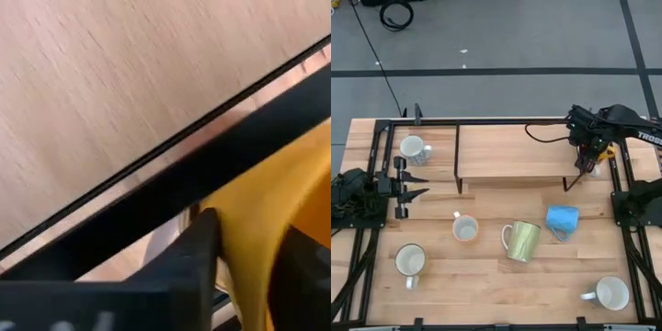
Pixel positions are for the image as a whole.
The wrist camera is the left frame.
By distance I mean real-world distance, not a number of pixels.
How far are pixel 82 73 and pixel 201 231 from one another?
0.057m

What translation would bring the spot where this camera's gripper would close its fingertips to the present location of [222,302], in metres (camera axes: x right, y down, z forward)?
(0.028, 0.111, 0.172)

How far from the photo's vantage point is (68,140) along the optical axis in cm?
9.7

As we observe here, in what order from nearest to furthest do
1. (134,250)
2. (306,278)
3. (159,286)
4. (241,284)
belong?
(159,286) < (306,278) < (241,284) < (134,250)

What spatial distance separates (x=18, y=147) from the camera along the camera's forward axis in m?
0.097

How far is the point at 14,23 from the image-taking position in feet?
0.285

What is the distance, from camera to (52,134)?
0.096 meters

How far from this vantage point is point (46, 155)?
98mm

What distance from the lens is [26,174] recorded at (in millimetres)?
100

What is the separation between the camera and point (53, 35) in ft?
0.288

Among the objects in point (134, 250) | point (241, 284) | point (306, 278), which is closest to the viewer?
point (306, 278)

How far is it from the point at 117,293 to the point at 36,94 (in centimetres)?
7.3

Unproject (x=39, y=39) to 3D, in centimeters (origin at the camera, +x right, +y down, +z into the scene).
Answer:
(-3.4, -3.5, 8.8)

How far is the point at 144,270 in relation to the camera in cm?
6.4

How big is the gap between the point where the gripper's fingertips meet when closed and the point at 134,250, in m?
0.183

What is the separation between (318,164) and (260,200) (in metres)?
0.021

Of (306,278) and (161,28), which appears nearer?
(306,278)

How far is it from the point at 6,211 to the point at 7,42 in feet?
0.168

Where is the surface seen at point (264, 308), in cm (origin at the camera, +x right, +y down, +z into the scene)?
(2.7, 3.9, 7.8)

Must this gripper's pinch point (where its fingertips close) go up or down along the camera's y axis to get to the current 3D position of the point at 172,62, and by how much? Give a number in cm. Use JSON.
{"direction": "up", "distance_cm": 5.1}

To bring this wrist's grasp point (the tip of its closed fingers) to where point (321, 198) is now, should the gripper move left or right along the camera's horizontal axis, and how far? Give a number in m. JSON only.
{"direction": "right", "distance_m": 0.045}

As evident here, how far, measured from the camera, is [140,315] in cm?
3.7

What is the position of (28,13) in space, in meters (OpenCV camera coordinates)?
(-0.036, -0.041, 0.086)

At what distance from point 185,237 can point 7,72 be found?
67 millimetres

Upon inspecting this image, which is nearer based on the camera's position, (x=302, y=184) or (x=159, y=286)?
(x=159, y=286)

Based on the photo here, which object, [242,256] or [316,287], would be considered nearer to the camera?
[316,287]
